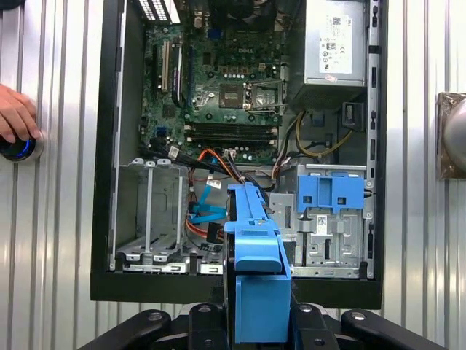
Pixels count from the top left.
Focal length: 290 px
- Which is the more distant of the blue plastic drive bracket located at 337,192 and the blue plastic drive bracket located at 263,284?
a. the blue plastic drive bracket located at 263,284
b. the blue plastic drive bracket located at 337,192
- b.
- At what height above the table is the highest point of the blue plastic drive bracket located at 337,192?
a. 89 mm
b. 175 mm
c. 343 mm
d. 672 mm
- b.
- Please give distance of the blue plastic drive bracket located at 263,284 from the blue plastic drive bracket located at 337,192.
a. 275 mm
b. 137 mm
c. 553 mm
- a.
